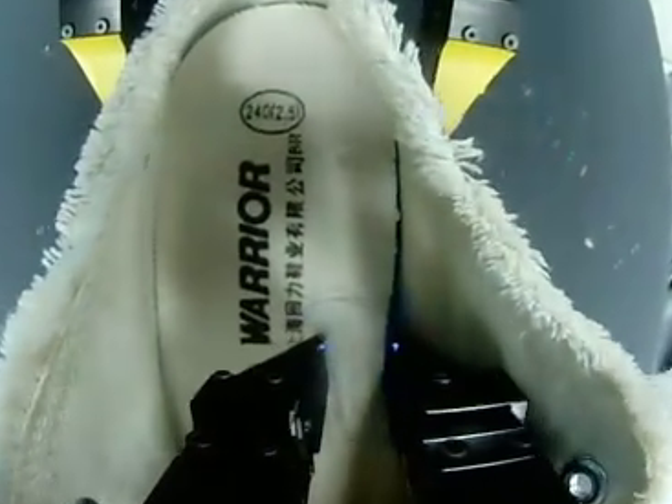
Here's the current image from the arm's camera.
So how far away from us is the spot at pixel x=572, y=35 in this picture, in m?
0.120 m
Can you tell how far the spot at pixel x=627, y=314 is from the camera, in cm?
13.9 cm
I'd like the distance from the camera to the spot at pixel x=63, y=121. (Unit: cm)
11.3 cm
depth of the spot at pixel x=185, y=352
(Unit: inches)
4.3 in
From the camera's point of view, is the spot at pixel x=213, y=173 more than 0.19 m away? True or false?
false
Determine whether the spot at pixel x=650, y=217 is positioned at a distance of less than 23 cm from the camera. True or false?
true
